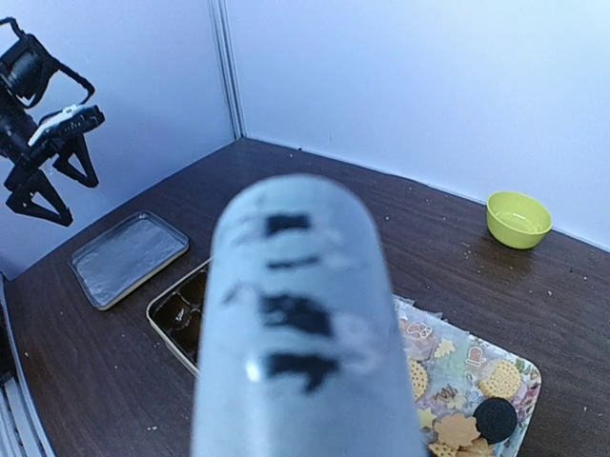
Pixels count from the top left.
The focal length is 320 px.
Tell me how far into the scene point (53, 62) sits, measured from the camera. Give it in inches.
Roughly 10.5 in.

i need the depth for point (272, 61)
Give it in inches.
27.3 in or so.

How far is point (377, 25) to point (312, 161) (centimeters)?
It's about 32.1 cm.

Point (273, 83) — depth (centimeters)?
That's 72.7 cm.

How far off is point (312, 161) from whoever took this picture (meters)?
0.699 m or so.

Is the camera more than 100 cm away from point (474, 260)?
No

